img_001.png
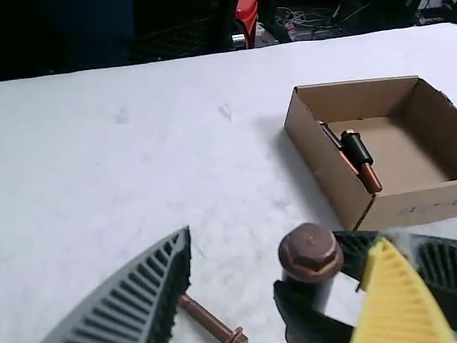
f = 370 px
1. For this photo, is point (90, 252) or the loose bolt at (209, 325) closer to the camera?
The loose bolt at (209, 325).
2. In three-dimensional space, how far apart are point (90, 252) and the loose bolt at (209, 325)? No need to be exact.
10 cm.
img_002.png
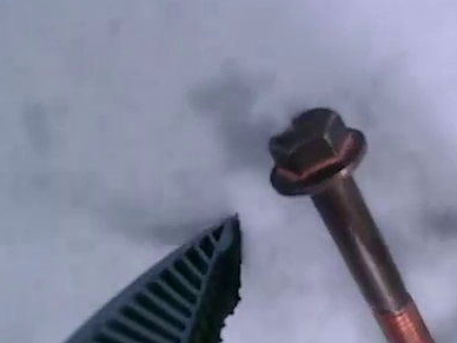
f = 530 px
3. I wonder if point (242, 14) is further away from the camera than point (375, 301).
No.
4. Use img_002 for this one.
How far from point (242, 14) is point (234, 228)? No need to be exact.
4 cm.
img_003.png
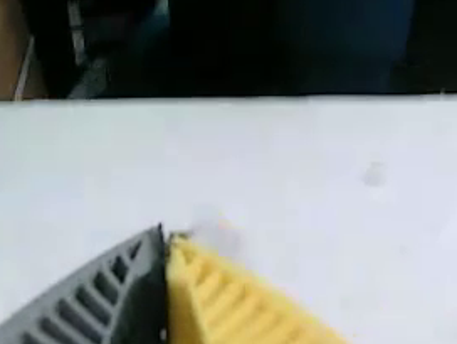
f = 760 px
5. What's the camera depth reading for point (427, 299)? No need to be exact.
37 cm.
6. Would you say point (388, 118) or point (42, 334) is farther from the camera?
Point (388, 118).
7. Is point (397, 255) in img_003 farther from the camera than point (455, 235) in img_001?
Yes.
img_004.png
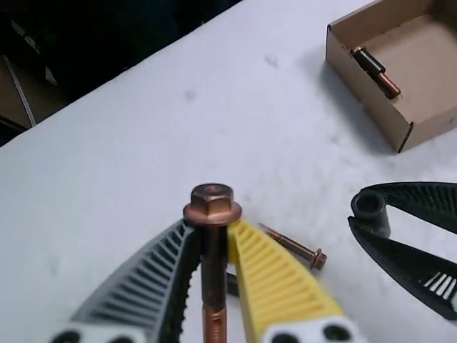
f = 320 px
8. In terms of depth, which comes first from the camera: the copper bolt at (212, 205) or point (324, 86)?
The copper bolt at (212, 205).
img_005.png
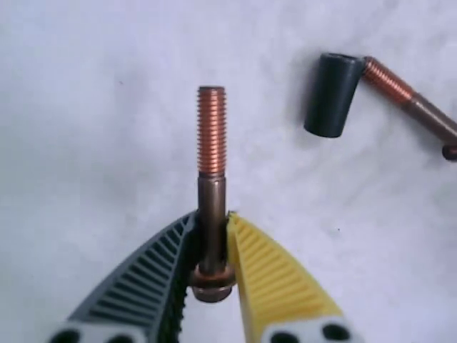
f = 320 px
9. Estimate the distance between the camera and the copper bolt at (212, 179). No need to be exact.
11 cm.
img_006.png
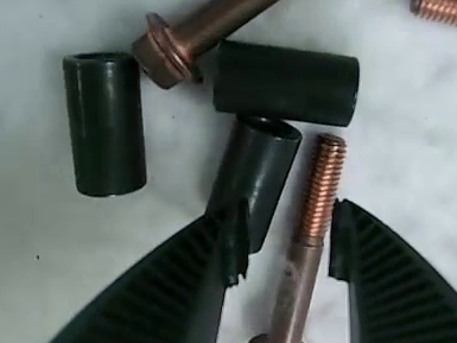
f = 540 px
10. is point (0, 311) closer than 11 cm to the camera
No.
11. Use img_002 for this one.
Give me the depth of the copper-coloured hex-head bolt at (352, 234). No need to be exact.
11 cm.
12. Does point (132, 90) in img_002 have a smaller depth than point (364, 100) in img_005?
Yes.
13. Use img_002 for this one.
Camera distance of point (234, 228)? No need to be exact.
11 cm.
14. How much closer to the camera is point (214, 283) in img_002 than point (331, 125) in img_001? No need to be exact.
28 cm.
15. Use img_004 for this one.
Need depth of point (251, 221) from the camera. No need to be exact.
30 cm.
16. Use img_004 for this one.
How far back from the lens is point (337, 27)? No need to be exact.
32 cm.
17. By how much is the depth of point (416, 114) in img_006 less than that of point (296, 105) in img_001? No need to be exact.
19 cm.
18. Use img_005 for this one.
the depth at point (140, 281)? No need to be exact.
9 cm.
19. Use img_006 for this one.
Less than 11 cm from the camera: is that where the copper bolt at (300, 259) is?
No.
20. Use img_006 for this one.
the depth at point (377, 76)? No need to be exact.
15 cm.
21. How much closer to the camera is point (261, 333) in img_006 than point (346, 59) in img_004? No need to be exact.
13 cm.
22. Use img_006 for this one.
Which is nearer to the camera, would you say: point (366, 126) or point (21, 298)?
Point (366, 126).
